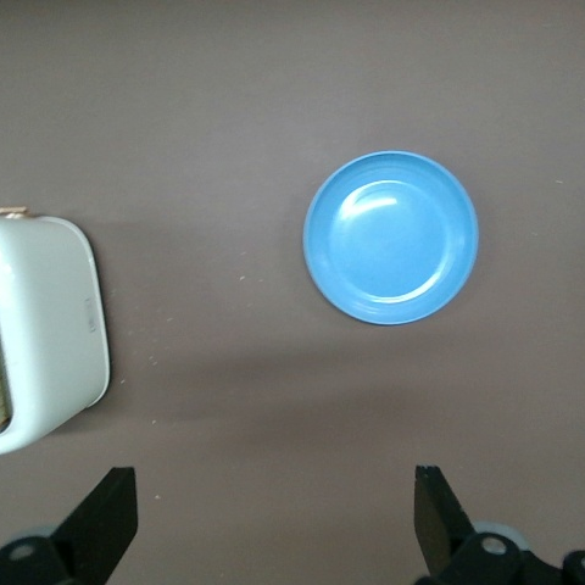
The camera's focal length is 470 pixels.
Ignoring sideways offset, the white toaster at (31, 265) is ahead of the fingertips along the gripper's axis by 29 cm.
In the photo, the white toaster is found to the left of the gripper.
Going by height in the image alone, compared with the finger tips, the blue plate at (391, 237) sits higher.
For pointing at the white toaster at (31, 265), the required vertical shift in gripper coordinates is up.
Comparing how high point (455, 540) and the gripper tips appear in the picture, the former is lower.
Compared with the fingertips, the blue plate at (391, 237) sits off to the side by 11 cm right.
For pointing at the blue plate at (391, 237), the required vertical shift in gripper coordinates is up.
